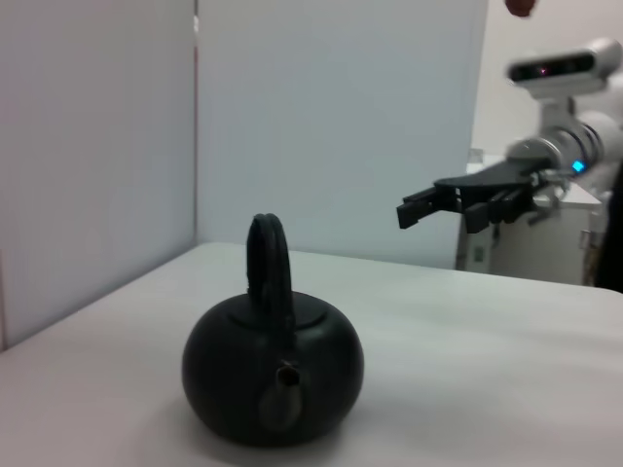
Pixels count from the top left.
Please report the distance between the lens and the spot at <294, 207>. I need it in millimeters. Looks like 896 millimeters.
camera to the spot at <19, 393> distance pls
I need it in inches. 18.9 inches from the camera.
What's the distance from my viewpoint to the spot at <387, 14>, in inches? That's 31.1 inches.
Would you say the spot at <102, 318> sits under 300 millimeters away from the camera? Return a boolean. False
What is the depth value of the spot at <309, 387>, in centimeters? I'd estimate 38.6 centimeters.
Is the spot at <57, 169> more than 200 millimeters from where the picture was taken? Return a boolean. True
